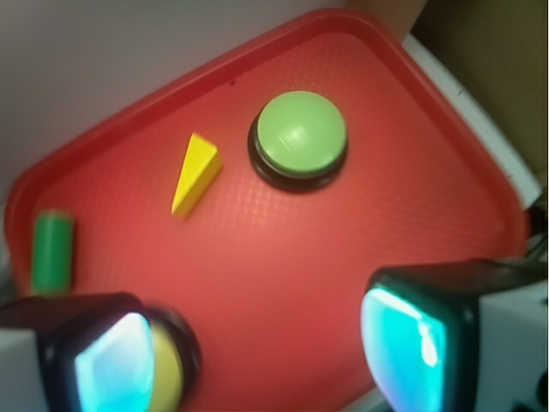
Operator: Estimate the distance between the camera and the wedge located at [195, 174].
Options: 17.0 inches | 32.8 inches | 4.6 inches | 8.8 inches
Robot: 8.8 inches
Operator: Estimate the distance between the camera and the green cylinder located at [51, 251].
Options: 8.3 inches | 5.5 inches
Robot: 8.3 inches
Operator: Estimate the distance between the camera and the surface at [465, 249].
Options: 9.3 inches | 15.4 inches
Robot: 9.3 inches
Operator: Estimate the distance between the camera and the surface at [115, 181].
Options: 9.8 inches | 17.7 inches
Robot: 9.8 inches
